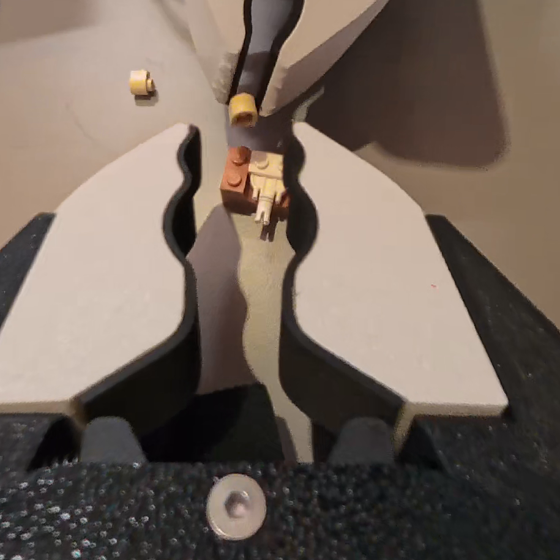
- farther one between the grey table at (483, 219) and the point at (221, 532): the grey table at (483, 219)
- camera-to-point at (168, 138) distance: 111 millimeters
- the point at (409, 89) distance to camera: 186 millimeters
- lens-to-point at (90, 87) distance: 183 millimeters
- dist the point at (409, 89) to the grey table at (483, 219): 57 millimeters
- the point at (159, 233) distance from lens: 88 millimeters
- straight-line distance the point at (168, 138) to the point at (159, 233): 34 millimeters
